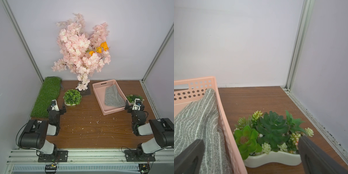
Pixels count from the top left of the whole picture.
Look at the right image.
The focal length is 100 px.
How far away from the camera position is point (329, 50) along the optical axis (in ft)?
1.229

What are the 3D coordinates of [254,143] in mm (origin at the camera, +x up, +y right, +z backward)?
(-93, -13, -171)

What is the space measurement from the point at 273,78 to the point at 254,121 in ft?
1.211

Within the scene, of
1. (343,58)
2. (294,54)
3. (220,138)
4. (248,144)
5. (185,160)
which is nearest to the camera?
(185,160)

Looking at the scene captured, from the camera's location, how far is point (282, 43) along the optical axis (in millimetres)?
491

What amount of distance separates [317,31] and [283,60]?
0.163 meters

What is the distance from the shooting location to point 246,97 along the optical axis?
0.428 m

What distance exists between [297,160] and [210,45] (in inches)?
18.05

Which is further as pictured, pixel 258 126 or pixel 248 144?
pixel 258 126

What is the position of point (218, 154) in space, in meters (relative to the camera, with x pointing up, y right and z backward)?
(-0.116, -0.078, -0.168)

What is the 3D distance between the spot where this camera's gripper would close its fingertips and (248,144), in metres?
0.085

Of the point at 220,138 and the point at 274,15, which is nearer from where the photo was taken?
the point at 220,138

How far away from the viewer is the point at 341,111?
33.7 cm

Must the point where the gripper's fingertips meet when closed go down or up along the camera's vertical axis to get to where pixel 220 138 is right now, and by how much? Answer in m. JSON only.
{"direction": "down", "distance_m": 0.050}

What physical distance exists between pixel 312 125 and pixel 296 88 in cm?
23.4

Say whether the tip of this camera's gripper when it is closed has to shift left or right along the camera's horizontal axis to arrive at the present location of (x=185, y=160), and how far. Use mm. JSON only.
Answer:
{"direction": "left", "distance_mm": 38}

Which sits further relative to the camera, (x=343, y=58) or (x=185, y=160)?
(x=343, y=58)

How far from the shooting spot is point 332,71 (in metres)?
0.366

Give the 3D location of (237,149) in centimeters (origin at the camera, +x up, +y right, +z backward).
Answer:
(-8.2, -3.4, -13.2)

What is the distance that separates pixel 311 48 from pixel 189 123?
0.501 metres

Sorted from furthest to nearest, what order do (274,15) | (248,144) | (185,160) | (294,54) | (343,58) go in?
(294,54), (274,15), (343,58), (248,144), (185,160)

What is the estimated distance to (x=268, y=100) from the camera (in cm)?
42.2

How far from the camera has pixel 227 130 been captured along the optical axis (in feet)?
0.534

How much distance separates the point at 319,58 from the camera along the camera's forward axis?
16.29 inches

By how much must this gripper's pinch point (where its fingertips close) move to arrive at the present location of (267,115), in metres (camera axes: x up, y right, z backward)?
(-0.004, 0.028, -0.112)

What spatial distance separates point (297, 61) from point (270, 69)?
13.1cm

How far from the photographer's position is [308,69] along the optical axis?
46.0 centimetres
